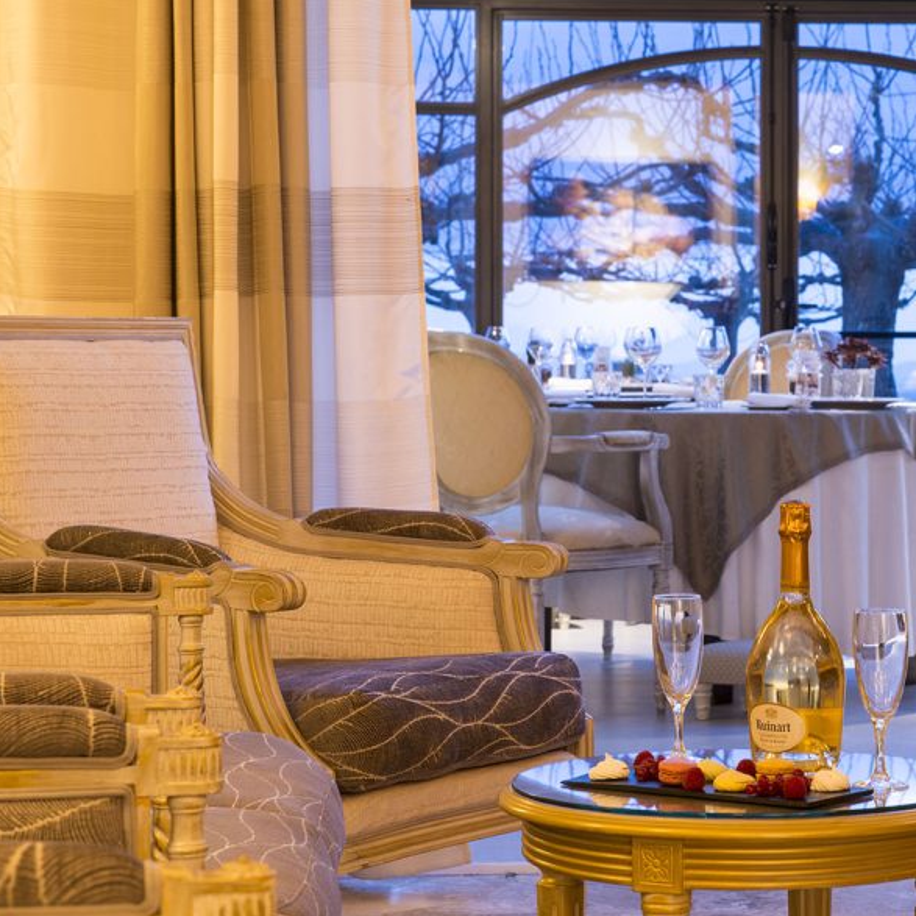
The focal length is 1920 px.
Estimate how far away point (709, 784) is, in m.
2.068
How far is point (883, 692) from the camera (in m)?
2.131
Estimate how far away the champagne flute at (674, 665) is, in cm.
218.2
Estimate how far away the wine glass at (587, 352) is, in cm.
853.9
